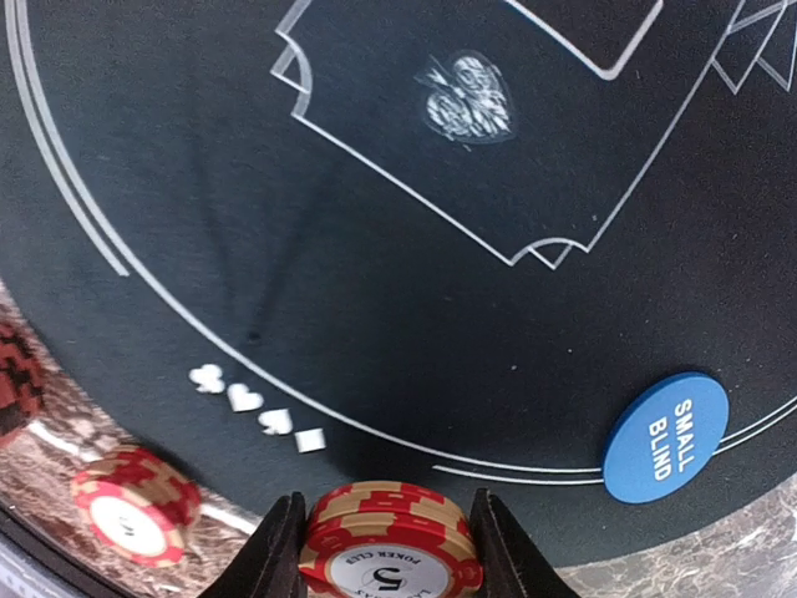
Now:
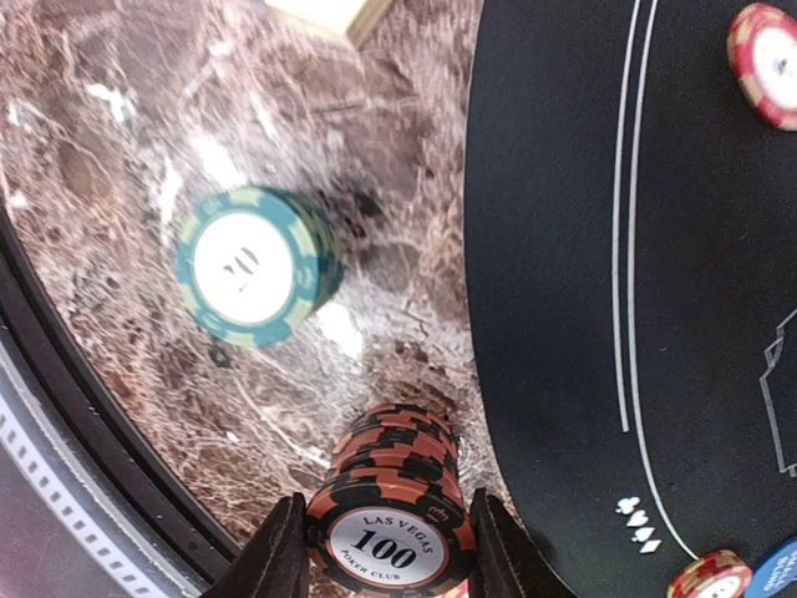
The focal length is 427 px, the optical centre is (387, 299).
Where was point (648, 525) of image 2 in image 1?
[271, 406]
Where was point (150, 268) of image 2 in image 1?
out of view
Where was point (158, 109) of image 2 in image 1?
out of view
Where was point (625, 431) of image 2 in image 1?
[122, 274]
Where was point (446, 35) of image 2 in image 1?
out of view
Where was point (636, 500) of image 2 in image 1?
[215, 368]
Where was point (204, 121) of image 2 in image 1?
out of view
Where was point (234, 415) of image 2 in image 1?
out of view
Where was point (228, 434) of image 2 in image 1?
out of view
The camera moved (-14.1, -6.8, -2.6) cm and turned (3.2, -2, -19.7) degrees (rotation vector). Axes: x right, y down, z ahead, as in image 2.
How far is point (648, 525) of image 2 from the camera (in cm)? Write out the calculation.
Match in image 1: (271, 406)
Lens distortion: too large to triangulate
Depth ≈ 13.3 cm
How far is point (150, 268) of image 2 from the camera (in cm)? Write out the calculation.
Match in image 1: out of view, so can't triangulate
Depth ≈ 13.6 cm
